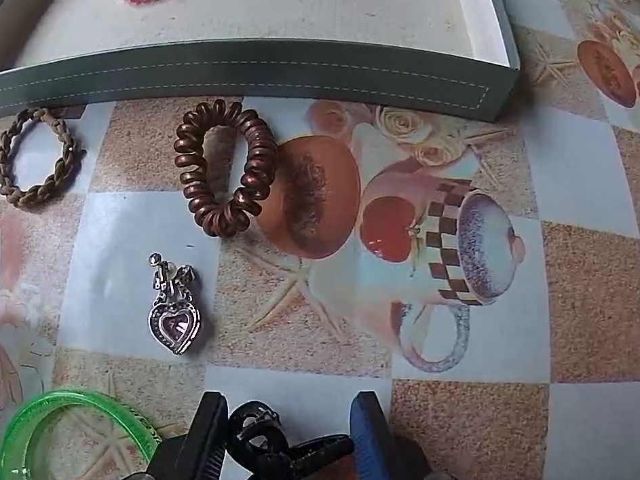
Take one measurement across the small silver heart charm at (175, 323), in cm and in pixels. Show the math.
Physical span ~ 3.0 cm
Edge pixels: (175, 268), (175, 354)
Span in pixels = 354 - 268 = 86 px
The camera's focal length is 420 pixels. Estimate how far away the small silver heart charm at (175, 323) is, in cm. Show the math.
Depth = focal length * physical span / span in pixels = 420 * 3.0 / 86 = 14.7 cm
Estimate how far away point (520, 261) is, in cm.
14.4
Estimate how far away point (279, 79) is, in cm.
15.4
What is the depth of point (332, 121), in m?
0.163
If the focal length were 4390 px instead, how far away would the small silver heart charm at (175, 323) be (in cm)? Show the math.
Depth = focal length * physical span / span in pixels = 4390 * 3.0 / 86 = 153.1 cm
